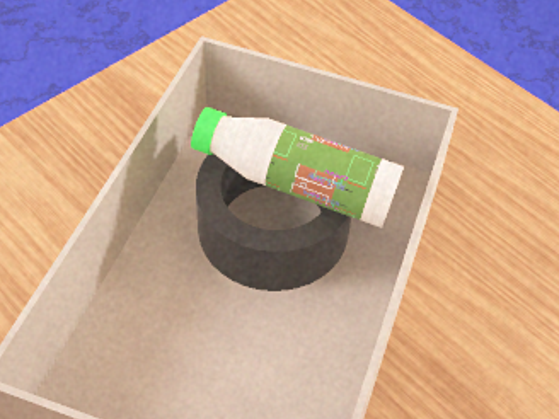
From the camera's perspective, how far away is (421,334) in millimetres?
595

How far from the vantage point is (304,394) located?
0.564m

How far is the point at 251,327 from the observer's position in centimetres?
59.1

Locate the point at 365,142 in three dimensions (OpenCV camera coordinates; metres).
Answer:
(0.067, -0.052, 0.677)

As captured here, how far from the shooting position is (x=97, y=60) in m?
2.094

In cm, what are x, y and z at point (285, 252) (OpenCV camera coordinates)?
(0.4, 2.8, 57.2)

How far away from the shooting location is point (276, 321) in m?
0.595

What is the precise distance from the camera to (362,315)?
0.599 metres

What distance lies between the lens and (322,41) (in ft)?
2.522

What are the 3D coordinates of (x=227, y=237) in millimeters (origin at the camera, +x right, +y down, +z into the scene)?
(-34, 18, 576)

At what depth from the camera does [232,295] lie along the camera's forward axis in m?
0.606

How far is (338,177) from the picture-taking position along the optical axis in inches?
22.01
